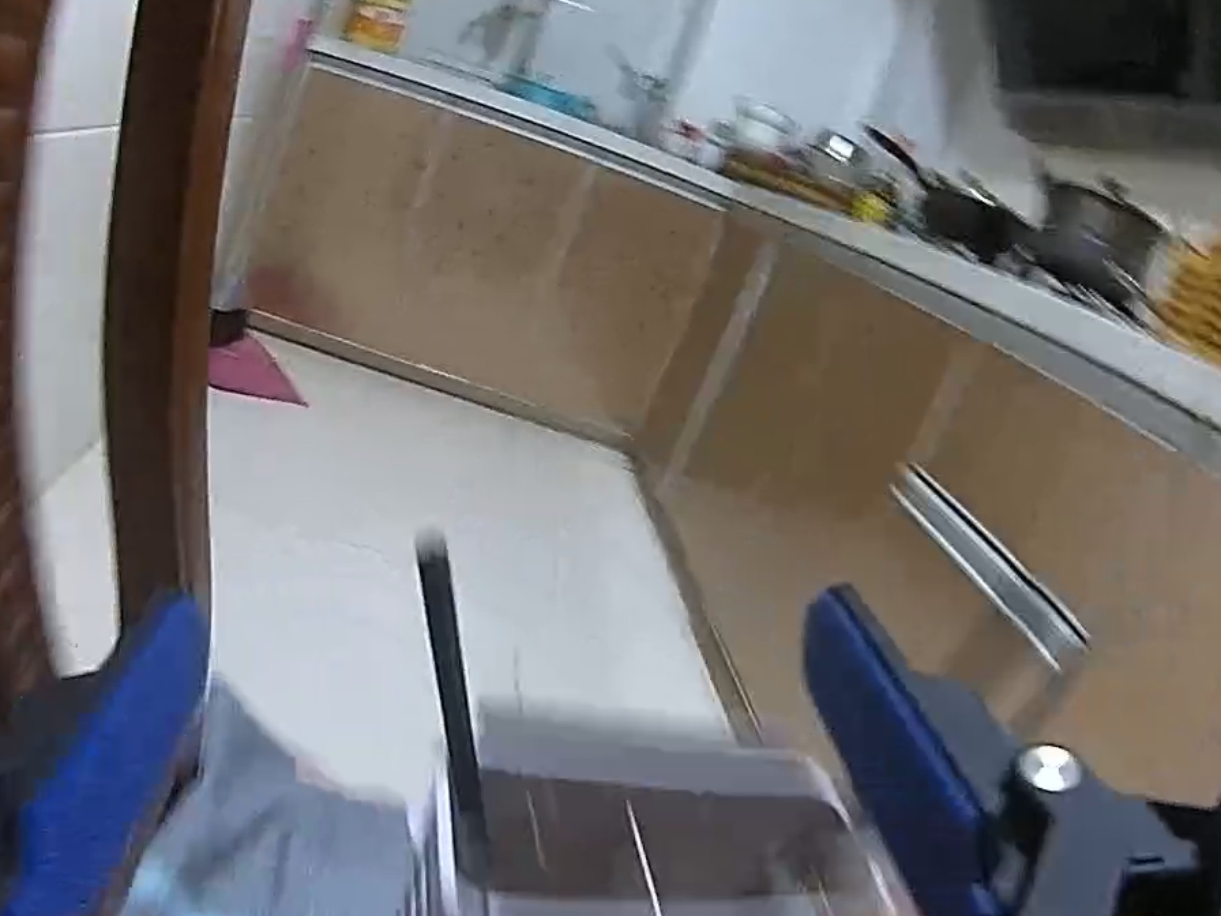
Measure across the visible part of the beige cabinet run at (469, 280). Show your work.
Actual size: about 66.8 cm
Opposite edges: (437, 372), (521, 133)
Apparent size = sqrt((521 - 437)^2 + (372 - 133)^2) = 253 px
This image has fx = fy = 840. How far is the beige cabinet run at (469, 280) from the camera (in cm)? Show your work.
Distance from the camera = focal length * actual size / apparent size = 840 * 66.8 / 253 = 221.8 cm
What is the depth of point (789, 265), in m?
1.62
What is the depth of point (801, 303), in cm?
152.1
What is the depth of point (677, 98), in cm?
220.6
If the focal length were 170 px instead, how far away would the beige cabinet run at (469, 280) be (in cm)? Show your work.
Distance from the camera = focal length * actual size / apparent size = 170 * 66.8 / 253 = 44.9 cm
